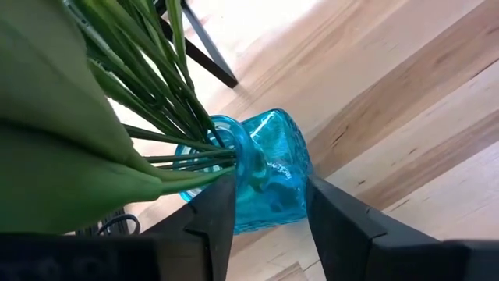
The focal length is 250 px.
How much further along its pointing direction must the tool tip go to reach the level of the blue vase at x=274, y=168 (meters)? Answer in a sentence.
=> In the gripper's forward direction, the gap from the tips to the blue vase at x=274, y=168 measures 0.035 meters.
